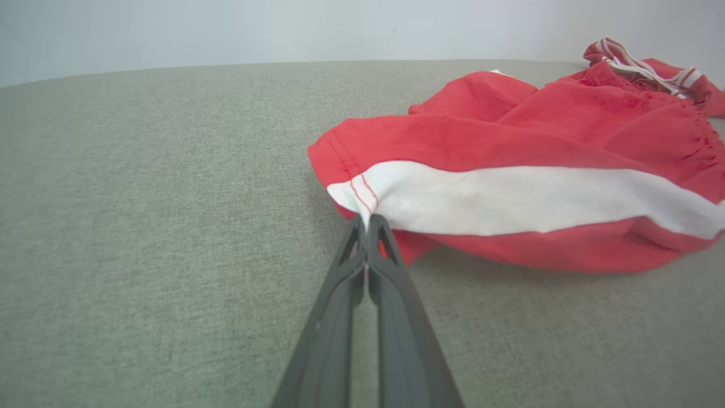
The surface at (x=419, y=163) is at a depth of one hundred forty-eight millimetres.
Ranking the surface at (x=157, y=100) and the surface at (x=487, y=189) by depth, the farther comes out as the surface at (x=157, y=100).
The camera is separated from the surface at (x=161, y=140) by two hundred six millimetres.
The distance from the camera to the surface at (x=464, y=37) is five hundred forty-six millimetres.
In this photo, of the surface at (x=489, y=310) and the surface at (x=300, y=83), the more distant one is the surface at (x=300, y=83).
